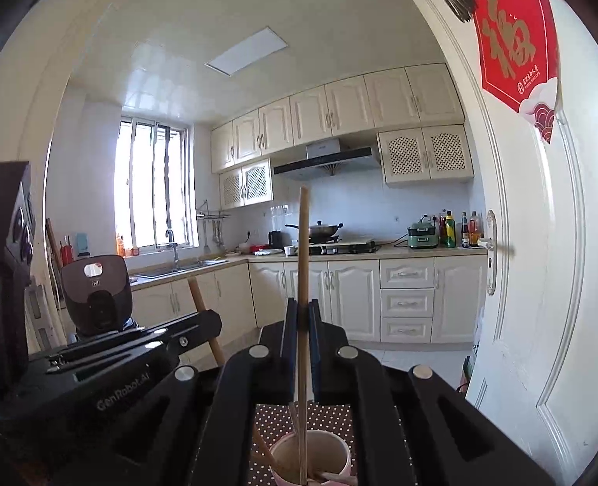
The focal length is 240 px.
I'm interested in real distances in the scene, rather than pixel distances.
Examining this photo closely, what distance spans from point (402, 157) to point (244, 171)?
1.544m

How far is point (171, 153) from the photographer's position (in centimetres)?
213.1

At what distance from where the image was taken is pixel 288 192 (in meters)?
2.434

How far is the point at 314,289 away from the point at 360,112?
4.773 feet

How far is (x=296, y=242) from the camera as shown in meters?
2.394

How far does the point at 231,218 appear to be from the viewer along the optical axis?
269.7cm

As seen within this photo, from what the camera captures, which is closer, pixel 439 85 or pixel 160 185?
pixel 439 85

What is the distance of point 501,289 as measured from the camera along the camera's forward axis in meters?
0.462

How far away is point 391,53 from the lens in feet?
4.251

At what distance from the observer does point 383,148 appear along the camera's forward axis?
1.712m

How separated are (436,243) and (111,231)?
2.472 meters

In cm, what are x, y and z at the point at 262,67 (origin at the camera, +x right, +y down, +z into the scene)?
(-28.6, -136.3, 148.3)

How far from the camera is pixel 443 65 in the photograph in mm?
1260

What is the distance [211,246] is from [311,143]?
145.3cm

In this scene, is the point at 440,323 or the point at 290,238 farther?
the point at 290,238

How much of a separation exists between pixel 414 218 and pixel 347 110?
3.480ft

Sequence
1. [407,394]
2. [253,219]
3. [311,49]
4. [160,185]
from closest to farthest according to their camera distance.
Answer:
[407,394] → [311,49] → [160,185] → [253,219]

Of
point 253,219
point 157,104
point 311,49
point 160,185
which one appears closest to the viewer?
point 311,49

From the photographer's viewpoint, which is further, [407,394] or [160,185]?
[160,185]

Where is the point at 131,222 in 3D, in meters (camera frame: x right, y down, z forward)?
(-1.461, -0.183, 1.735)

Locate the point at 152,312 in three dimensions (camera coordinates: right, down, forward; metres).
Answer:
(-0.922, 0.429, 1.263)

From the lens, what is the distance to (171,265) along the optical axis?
1.990 meters

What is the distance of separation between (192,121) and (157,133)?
429 mm
